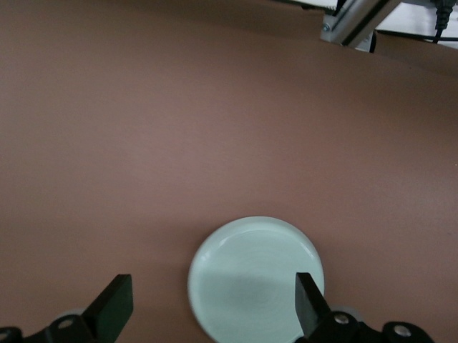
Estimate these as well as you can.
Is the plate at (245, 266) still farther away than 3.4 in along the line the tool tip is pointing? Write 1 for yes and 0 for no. 1
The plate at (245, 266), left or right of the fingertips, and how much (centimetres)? 2.9 cm right
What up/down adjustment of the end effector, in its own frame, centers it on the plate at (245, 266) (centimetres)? 7.2 cm down
